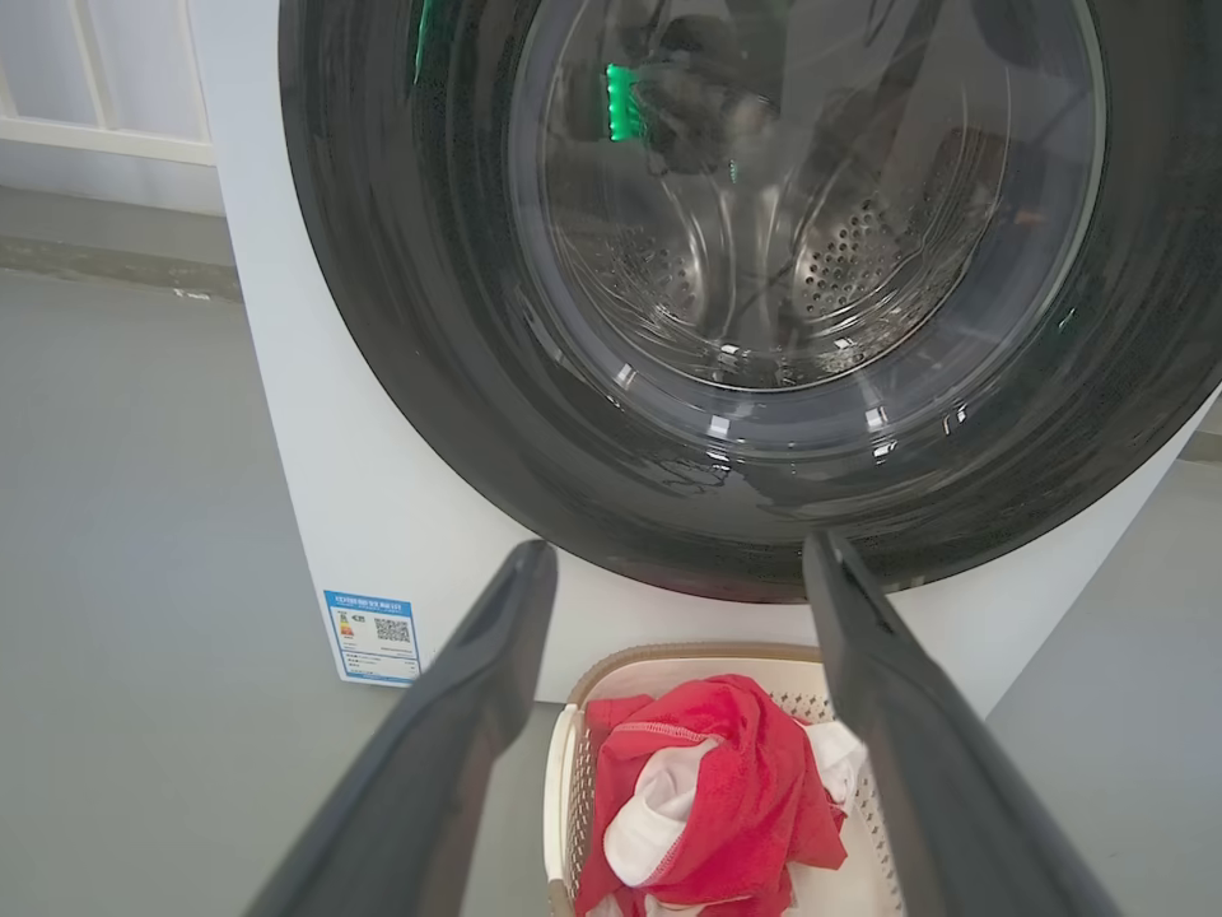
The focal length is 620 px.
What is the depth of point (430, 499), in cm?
41.2
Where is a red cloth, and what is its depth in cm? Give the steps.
Location: (765, 825)
Edges: (595, 796), (826, 796)
Size in pixels = 826 - 595 = 231 px
Actual size ~ 14.9 cm
Distance from the camera = focal length * actual size / size in pixels = 620 * 14.9 / 231 = 40.0 cm
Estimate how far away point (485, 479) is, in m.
0.368
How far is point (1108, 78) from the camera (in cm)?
26.7
